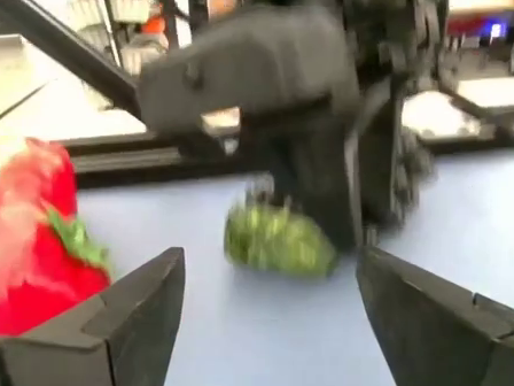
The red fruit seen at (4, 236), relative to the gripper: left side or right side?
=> Easy: left.
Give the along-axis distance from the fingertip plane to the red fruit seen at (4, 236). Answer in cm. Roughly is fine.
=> 3cm along the approach axis.
